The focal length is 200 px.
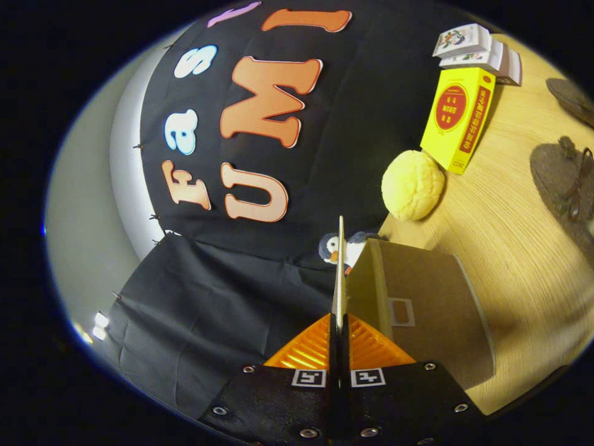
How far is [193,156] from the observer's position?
76.9 cm

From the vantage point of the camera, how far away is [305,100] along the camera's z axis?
1.735ft

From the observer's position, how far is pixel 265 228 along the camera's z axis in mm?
950

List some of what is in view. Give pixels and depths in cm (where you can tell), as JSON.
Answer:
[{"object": "storage box", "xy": [427, 304], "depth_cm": 17.0}, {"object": "wooden table", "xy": [513, 248], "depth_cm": 13.7}, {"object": "thin pale panel", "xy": [340, 272]}, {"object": "yellow carton", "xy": [458, 118], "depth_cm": 23.4}, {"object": "round yellow bun-like plush", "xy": [413, 186], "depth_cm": 33.9}, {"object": "small penguin toy", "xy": [334, 248]}]

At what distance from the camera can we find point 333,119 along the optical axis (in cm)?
55.3

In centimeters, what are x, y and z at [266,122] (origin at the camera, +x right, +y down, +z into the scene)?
(-12.1, -38.3, 60.6)

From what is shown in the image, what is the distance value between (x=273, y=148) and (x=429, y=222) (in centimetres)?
56.4

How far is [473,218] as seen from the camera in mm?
238

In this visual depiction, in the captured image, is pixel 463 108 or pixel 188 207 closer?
pixel 463 108

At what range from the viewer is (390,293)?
0.601ft

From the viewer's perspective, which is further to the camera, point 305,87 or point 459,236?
point 305,87

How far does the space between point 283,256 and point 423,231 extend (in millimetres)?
769

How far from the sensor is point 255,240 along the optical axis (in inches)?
40.14

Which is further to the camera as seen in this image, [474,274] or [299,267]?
[299,267]

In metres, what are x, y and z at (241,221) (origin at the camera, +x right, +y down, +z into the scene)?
(-0.272, -0.010, 0.958)

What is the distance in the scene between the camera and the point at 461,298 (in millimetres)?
176

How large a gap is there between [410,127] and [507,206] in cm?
45.8

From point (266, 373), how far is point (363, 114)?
26.46 inches
